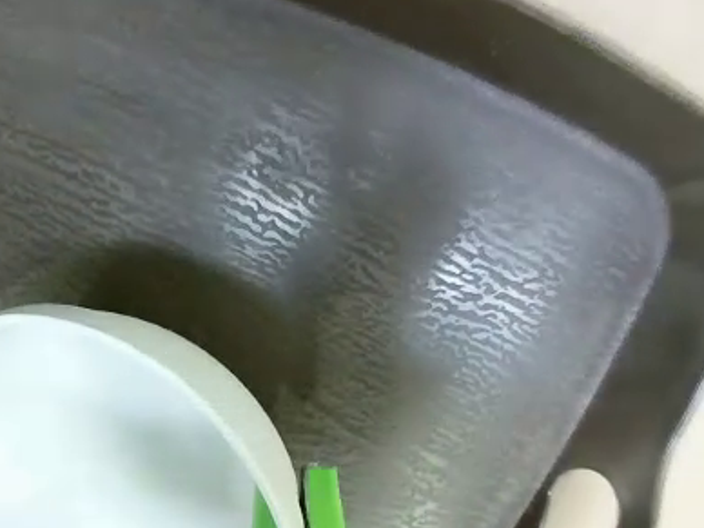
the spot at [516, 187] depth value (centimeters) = 17
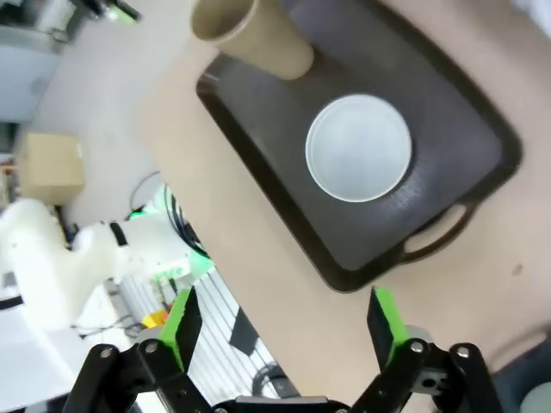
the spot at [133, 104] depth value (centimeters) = 190
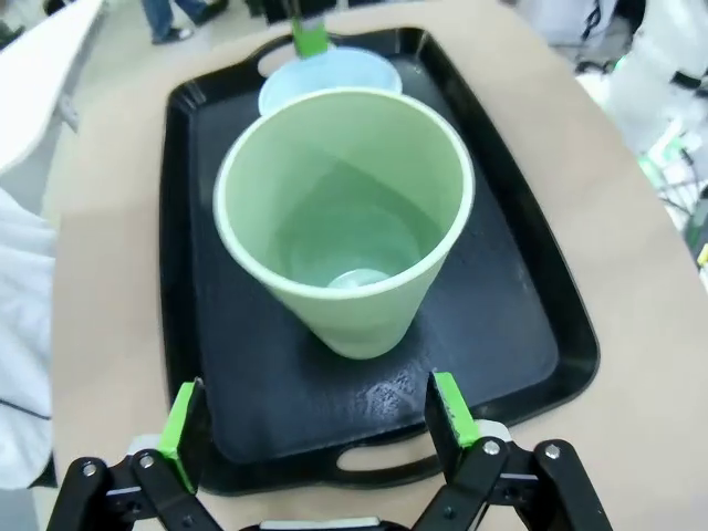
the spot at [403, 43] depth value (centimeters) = 39
